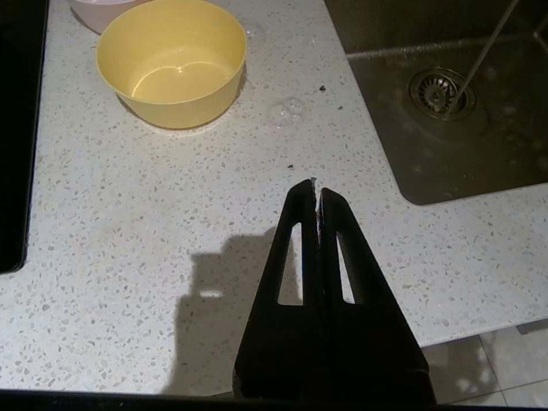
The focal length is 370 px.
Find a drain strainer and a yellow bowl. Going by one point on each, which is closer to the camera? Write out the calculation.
Drain strainer: pixel (434, 84), depth ≈ 65.5 cm
Yellow bowl: pixel (170, 49), depth ≈ 36.5 cm
Depths: 36.5 < 65.5
Closer to the camera: yellow bowl
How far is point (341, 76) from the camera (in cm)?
36.1
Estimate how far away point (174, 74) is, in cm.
35.8
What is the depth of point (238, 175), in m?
0.306
